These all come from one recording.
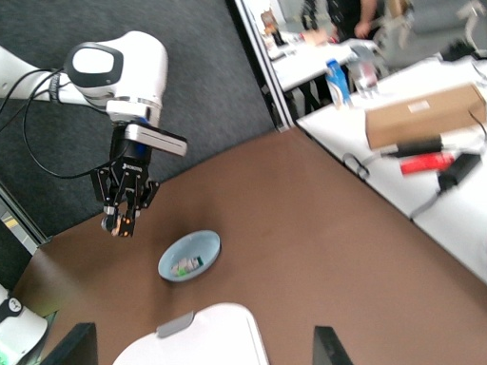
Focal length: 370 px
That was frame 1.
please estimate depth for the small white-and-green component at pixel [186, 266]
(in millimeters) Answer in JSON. {"result_mm": 930}
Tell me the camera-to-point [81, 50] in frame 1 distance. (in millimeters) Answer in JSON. {"result_mm": 601}
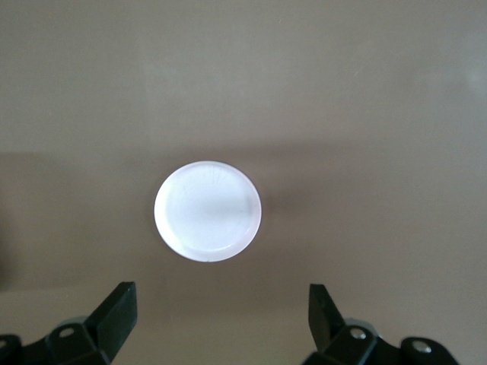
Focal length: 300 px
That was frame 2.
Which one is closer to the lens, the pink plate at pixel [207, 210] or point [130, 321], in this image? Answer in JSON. {"result": "point [130, 321]"}
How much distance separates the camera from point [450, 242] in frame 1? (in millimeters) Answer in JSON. {"result_mm": 692}
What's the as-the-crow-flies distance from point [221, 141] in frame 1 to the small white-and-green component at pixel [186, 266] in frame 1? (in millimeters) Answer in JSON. {"result_mm": 776}
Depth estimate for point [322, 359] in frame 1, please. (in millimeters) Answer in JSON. {"result_mm": 130}
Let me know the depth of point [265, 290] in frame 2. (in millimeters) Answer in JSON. {"result_mm": 574}
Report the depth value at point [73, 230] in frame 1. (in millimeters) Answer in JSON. {"result_mm": 1533}
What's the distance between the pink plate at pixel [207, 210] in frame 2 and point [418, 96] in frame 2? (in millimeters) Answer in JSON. {"result_mm": 414}
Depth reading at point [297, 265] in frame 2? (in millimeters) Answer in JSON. {"result_mm": 564}
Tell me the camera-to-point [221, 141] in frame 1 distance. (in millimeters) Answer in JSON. {"result_mm": 1597}
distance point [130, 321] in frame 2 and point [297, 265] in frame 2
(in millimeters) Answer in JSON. {"result_mm": 459}
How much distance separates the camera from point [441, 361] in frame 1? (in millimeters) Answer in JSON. {"result_mm": 512}
